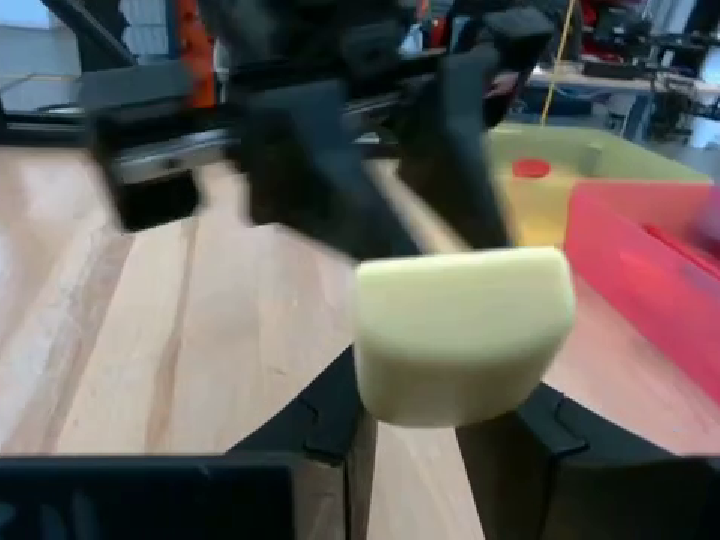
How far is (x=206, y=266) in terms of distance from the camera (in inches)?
14.33

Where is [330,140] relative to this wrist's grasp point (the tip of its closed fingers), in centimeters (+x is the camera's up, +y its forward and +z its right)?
(5.9, 4.2, -2.1)

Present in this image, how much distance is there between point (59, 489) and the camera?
1.39 inches

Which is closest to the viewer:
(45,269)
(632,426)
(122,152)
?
(122,152)

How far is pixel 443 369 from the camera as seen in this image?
5.5 cm

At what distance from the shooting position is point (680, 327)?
31.1cm

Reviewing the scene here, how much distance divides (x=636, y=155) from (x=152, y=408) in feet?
1.842

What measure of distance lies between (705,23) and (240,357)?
18.627 feet

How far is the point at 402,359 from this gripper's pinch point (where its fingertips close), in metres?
0.055

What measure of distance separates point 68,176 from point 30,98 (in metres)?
3.101

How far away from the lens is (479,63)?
176mm

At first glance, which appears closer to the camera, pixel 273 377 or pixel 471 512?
pixel 471 512

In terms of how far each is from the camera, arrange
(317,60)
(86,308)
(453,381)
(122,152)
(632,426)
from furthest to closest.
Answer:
(86,308) > (632,426) > (317,60) > (122,152) > (453,381)

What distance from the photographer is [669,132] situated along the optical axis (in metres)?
3.590

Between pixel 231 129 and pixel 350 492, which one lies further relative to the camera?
pixel 231 129

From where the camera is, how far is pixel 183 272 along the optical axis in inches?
13.97

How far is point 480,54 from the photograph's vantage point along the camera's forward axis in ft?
0.591

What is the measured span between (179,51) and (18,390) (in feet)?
7.959

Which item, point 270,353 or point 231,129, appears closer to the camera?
point 231,129

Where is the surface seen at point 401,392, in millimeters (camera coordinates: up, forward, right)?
(-15, 61, 5)

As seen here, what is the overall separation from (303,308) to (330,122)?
19.7cm

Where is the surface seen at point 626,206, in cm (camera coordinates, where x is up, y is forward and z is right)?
(5.8, 43.4, 24.1)

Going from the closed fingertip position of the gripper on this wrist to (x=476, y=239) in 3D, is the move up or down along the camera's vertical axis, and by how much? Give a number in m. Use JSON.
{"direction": "up", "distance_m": 0.030}

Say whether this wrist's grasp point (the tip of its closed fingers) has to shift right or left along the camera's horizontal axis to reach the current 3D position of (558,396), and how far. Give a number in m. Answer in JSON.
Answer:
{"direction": "right", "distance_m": 0.019}

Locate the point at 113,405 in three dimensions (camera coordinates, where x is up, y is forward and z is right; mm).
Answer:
(-68, 243, -124)

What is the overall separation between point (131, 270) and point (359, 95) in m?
0.246

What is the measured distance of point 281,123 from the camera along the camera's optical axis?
149mm
